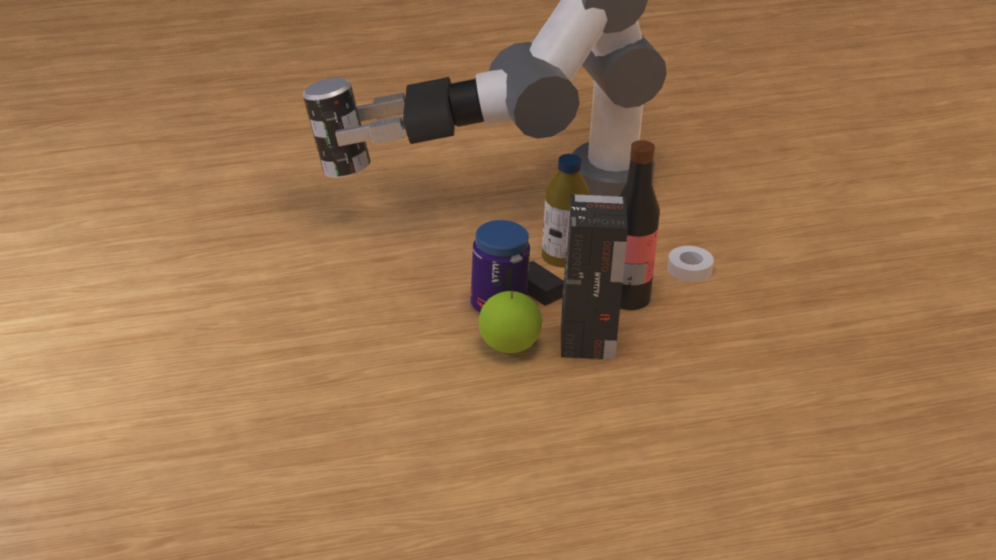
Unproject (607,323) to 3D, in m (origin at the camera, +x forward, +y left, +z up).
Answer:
(2.435, -0.136, -0.054)

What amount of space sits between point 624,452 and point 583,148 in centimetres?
65.1

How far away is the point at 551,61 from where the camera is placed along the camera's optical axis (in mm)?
2573

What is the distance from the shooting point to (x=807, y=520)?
2.228 metres

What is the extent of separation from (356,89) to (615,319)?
77.3 cm

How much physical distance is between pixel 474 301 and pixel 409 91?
30.9cm

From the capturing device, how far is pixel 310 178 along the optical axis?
110.18 inches

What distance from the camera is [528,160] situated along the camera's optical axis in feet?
9.407

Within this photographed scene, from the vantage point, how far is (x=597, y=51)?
2688mm

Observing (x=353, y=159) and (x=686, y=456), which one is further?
(x=353, y=159)

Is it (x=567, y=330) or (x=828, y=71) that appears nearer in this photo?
(x=567, y=330)

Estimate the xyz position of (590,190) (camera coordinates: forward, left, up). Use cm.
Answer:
(278.3, -13.2, 12.7)

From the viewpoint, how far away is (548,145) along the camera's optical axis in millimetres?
2906

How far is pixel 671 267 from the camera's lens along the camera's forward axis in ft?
8.625

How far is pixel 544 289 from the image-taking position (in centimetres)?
254.9

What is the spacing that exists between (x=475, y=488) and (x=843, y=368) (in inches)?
20.93
